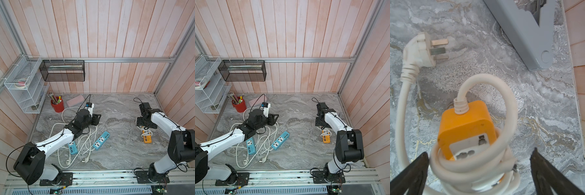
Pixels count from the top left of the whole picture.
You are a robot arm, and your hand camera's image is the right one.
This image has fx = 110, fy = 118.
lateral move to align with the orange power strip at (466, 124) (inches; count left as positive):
0.5
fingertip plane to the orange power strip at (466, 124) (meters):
0.007
